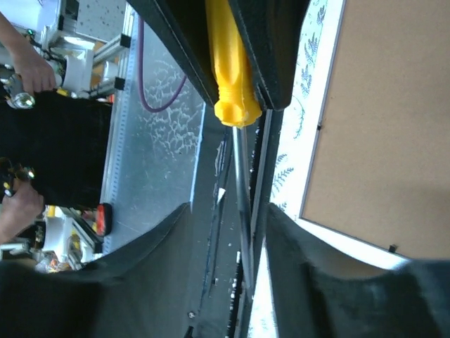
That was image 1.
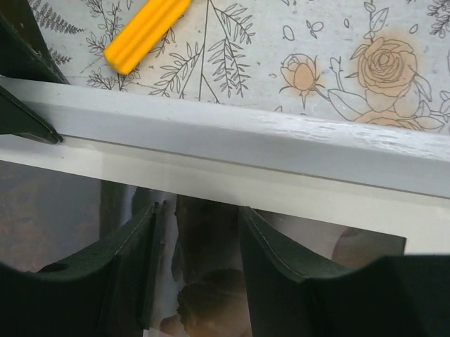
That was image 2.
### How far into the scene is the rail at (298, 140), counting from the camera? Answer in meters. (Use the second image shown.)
about 0.127 m

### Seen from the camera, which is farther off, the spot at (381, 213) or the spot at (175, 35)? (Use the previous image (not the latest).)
the spot at (381, 213)

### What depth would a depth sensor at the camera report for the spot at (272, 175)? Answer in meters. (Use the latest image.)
about 0.154 m

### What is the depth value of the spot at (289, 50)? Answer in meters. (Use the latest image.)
about 0.155 m

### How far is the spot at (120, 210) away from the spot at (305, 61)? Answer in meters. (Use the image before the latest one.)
about 0.556 m

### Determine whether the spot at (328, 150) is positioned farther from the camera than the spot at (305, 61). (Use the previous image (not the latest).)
no

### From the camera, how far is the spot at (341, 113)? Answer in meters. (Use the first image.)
about 0.272 m

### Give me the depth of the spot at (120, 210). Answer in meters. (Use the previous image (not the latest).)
about 0.721 m

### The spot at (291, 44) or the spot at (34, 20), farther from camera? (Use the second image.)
the spot at (291, 44)

